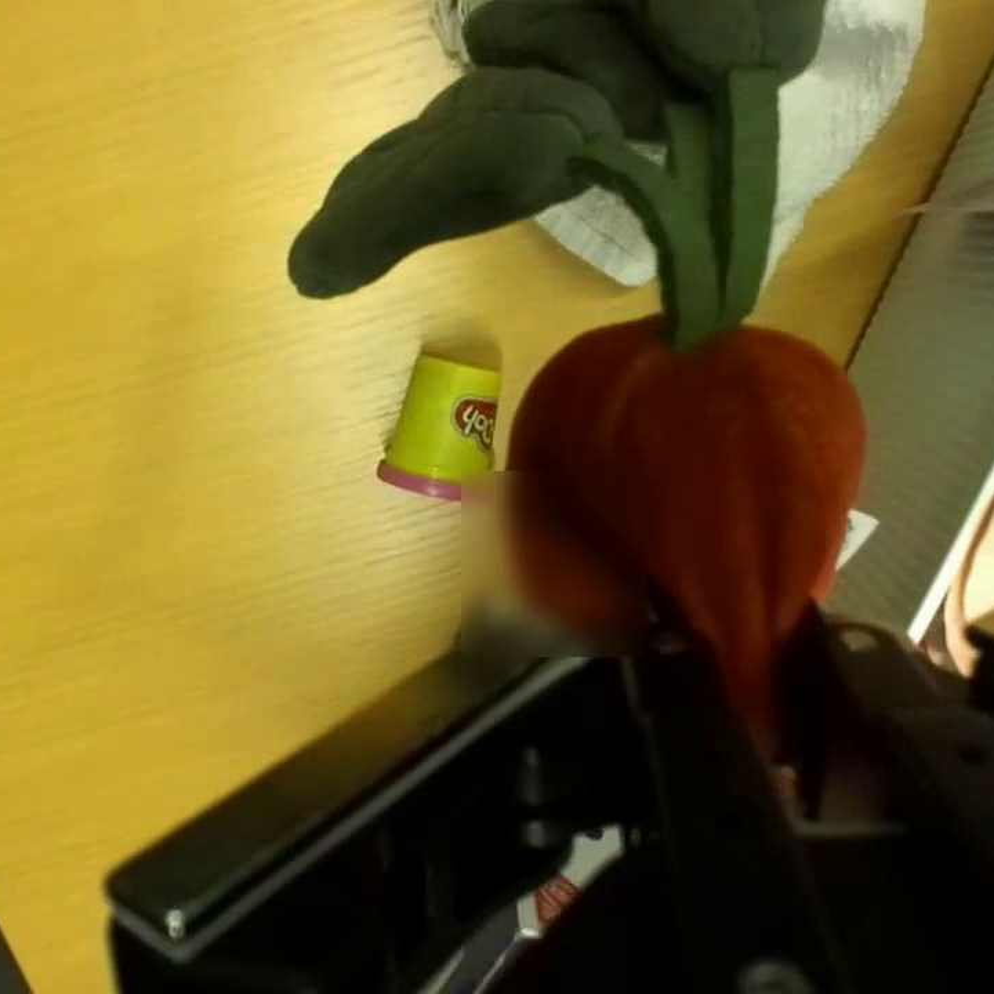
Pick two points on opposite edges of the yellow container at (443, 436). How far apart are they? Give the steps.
Physical size ≈ 5.6 cm
Edges: (427, 495), (464, 363)
Size in pixels = √((464 - 427)² + (495 - 363)²) = 137 px
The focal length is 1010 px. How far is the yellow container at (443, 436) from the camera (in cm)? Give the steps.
Distance = focal length · physical size / size in pixels = 1010 · 5.6 / 137 = 41.3 cm
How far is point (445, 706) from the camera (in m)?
0.11
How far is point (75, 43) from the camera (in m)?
0.40
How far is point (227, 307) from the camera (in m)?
0.43
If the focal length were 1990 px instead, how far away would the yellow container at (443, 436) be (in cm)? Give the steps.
Distance = focal length · physical size / size in pixels = 1990 · 5.6 / 137 = 81.3 cm
